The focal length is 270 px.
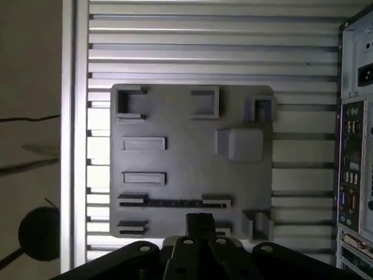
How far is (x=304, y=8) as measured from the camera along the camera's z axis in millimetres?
361

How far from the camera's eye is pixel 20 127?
1145 mm

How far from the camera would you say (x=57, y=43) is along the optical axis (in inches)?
44.88

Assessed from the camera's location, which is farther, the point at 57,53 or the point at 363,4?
the point at 57,53

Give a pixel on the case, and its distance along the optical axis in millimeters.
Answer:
(366,146), 306 millimeters

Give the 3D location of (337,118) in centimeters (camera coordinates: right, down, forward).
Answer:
(20.3, -2.9, 36.4)

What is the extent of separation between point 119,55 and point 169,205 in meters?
0.212

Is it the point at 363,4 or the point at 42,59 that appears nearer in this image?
the point at 363,4

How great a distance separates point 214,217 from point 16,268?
1.225 metres

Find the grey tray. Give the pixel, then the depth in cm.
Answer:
[183, 115], 35.5 cm

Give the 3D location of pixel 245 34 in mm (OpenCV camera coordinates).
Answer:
(79, -142, 361)

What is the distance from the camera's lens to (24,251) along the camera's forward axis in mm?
1003

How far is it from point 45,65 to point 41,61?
0.026 metres

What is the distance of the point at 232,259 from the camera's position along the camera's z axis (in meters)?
0.098

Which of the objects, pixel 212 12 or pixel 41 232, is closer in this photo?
pixel 212 12

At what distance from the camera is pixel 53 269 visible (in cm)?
115.7

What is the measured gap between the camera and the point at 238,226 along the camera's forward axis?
0.358 meters

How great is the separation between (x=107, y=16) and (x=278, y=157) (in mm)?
302

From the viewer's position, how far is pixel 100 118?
1.184ft
